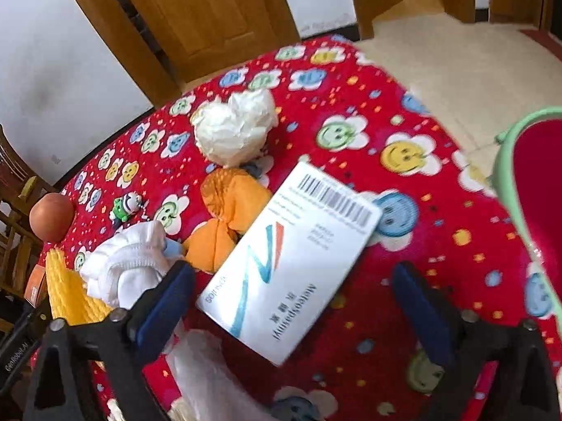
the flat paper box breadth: 48 millimeters
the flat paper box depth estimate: 107 millimeters
